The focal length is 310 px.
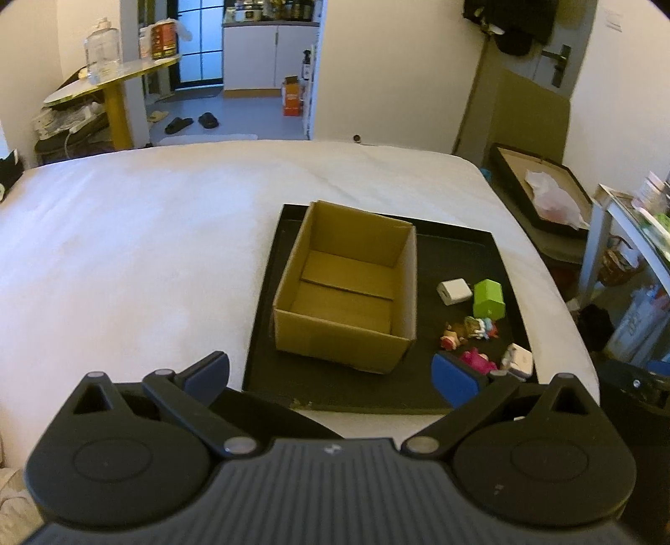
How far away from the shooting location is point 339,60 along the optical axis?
134.6cm

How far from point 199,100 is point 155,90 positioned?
674 millimetres

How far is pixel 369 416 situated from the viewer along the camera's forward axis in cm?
34.2

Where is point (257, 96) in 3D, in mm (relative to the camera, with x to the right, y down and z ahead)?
(-659, -1649, 2400)

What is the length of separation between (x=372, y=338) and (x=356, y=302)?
132 millimetres

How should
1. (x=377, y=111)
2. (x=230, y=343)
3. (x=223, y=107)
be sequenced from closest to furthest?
(x=230, y=343)
(x=377, y=111)
(x=223, y=107)

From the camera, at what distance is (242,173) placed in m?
0.667

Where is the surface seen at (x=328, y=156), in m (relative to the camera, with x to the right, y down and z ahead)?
(-0.006, -0.317, 0.757)

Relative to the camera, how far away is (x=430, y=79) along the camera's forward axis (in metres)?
1.430

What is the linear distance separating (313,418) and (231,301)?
201 millimetres

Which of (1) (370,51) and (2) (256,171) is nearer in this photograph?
(2) (256,171)

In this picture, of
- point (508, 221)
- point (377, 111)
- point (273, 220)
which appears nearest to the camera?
point (273, 220)

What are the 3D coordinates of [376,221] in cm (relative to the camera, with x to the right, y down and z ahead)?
(6.5, -8.4, 43.5)

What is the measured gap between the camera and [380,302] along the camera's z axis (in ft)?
1.454

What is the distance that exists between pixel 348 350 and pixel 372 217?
195mm

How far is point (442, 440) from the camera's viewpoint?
0.199 ft

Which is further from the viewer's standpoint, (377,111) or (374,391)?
(377,111)

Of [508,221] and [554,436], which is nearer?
[554,436]

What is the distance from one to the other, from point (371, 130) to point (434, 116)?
0.398m

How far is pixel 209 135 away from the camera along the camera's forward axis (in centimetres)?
179.9

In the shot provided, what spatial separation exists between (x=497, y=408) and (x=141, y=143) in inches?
83.44

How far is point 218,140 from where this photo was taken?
1.739m

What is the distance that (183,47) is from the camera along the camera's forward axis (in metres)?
2.226
